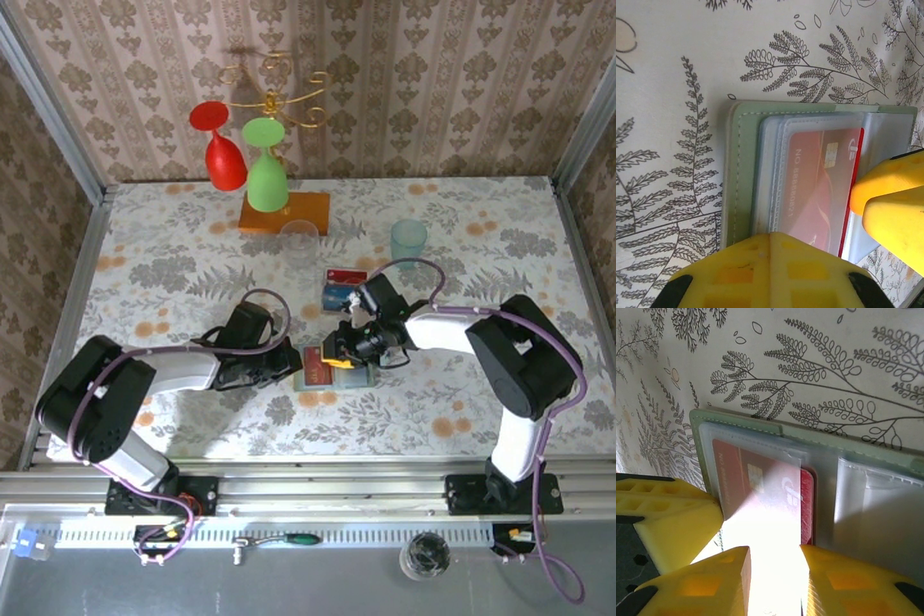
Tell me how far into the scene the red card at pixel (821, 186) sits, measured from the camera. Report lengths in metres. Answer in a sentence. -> The red card at pixel (821, 186) sits about 0.109 meters away.
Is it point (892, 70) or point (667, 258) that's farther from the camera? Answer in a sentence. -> It would be point (892, 70).
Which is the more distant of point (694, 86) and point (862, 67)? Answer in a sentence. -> That would be point (862, 67).
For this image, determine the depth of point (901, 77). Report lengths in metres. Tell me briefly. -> Somewhere near 0.161 meters.
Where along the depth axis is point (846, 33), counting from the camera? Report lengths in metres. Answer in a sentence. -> It's 0.112 meters away.
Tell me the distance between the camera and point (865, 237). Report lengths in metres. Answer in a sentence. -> It's 0.158 meters away.
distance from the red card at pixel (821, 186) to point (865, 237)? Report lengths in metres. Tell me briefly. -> roughly 0.073 meters
